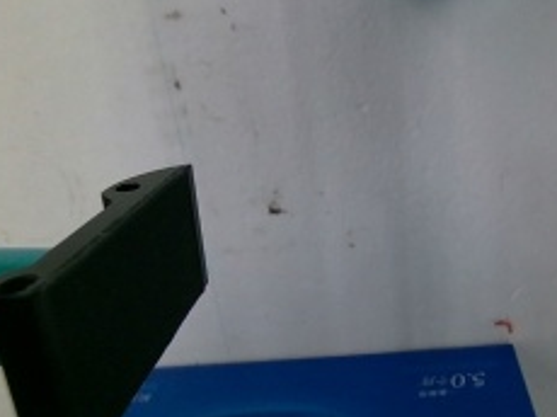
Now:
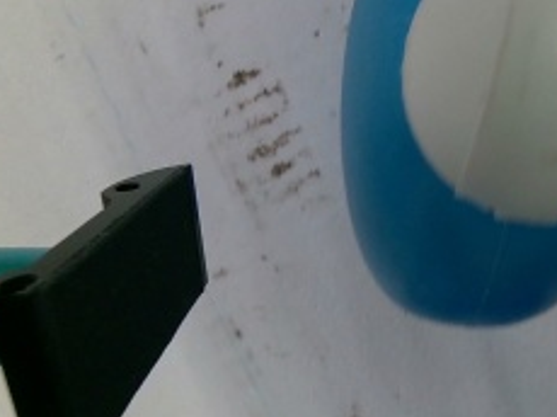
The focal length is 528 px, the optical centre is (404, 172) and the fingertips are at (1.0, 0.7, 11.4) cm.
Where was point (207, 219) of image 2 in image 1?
out of view
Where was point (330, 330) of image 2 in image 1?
[271, 107]
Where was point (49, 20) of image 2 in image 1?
out of view
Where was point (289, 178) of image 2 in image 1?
out of view
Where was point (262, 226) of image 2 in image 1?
out of view
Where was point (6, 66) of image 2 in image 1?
out of view
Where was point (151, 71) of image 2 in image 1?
out of view
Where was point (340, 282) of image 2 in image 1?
[293, 59]
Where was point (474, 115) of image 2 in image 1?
out of view
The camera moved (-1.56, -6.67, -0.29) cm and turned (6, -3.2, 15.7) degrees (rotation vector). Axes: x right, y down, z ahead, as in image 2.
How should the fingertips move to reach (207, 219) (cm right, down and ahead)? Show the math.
Match in image 1: out of view, so can't triangulate
Depth by eye ~ 25.3 cm
Right of the camera = (x - centre x) * depth / focal length = (207 - 404) * 25.3 / 528 = -9.4 cm
Down from the camera = (y - centre y) * depth / focal length = (219 - 172) * 25.3 / 528 = 2.3 cm
From the fingertips = (right, down, depth) - fingertips = (-9.4, 2.3, 25.3) - (1.0, 0.7, 11.4) = (-10.4, 1.6, 13.9) cm
Between the fingers? no
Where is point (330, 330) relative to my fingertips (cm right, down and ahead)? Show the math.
Match in image 1: (271, 107)
Lens distortion: small
Without the rotation = (271, 107) rotated by (-6, 3.2, -15.7) degrees = (297, 196)
Disparity in y = 196 - 330 = -134 px
Pixels from centre = 196 - 172 = 24 px
Depth = (focal length * move down - pixels from centre * move ahead) / disparity = (528 * (-6.67) - 24 * (-0.29)) / (-134) = (-3521.76 - (-6.96)) / (-134) = -3514.8 / (-134) = 26.2 cm
Right of the camera = (x - centre x) * depth / focal length = (330 - 404) * 26.2 / 528 = -3.7 cm
Down from the camera = (y - centre y) * depth / focal length = (330 - 172) * 26.2 / 528 = 7.8 cm
From the fingertips = (right, down, depth) - fingertips = (-3.7, 7.8, 26.2) - (1.0, 0.7, 11.4) = (-4.7, 7.1, 14.8) cm
Between the fingers? no
